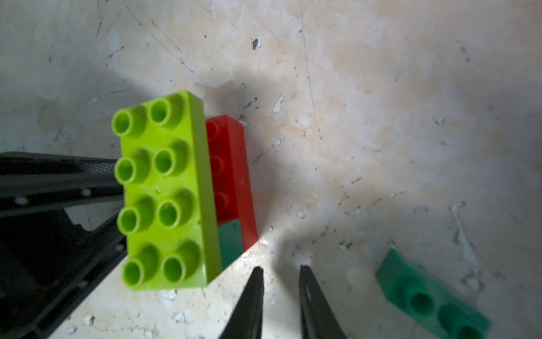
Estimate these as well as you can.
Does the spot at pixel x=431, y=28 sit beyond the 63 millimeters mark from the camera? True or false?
True.
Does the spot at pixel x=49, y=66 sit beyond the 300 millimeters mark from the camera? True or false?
False.
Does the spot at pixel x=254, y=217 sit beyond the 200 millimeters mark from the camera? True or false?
False.
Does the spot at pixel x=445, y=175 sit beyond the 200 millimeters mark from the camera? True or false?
False.
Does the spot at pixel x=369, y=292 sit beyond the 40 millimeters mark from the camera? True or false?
True.
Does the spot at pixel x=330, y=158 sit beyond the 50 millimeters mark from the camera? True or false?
True.
